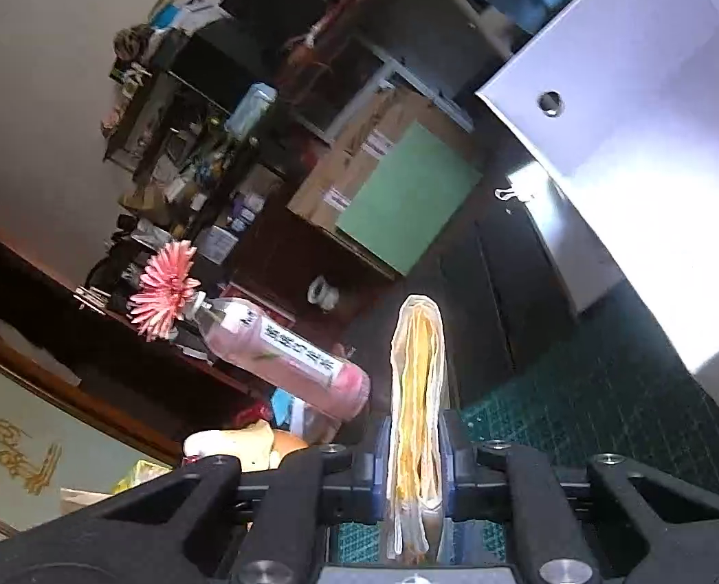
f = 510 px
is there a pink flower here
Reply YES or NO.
YES

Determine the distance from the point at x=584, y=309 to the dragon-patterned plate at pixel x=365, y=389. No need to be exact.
The camera can't see the dragon-patterned plate from here.

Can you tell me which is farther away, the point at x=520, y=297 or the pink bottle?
I think the pink bottle.

